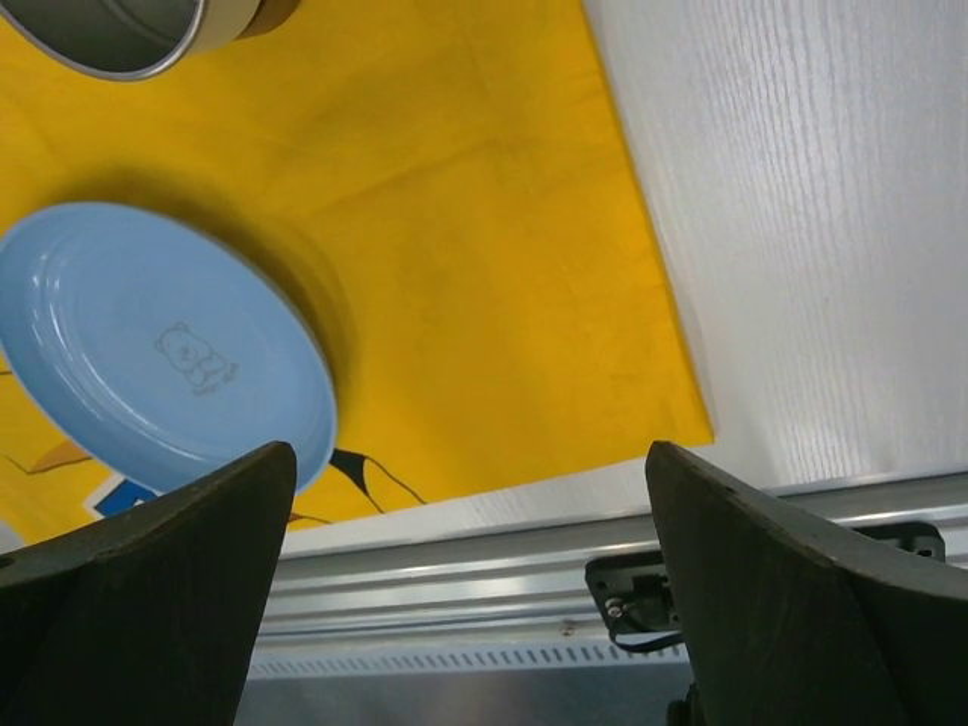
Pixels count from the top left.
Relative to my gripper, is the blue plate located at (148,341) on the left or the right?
left
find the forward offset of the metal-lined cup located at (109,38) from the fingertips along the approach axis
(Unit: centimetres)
12.7
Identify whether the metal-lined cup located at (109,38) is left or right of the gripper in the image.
left
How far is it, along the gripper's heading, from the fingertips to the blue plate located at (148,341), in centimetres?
15.1
